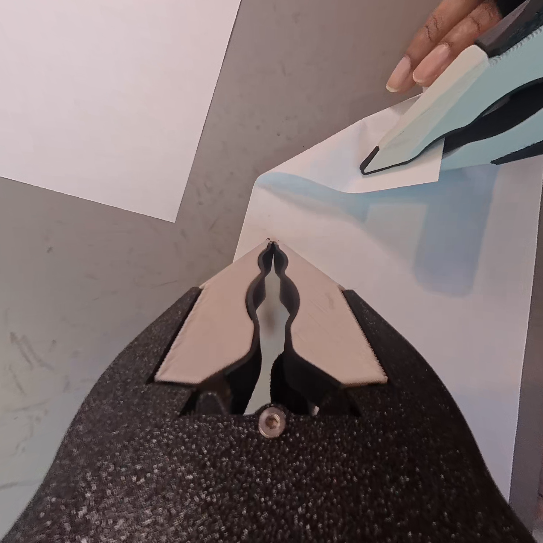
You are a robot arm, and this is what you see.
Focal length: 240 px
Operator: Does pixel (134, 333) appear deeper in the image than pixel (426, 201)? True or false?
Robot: False.
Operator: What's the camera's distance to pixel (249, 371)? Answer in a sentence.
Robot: The depth is 71 mm.
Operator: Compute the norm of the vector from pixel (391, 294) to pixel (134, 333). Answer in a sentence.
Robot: That's roughly 163 mm.
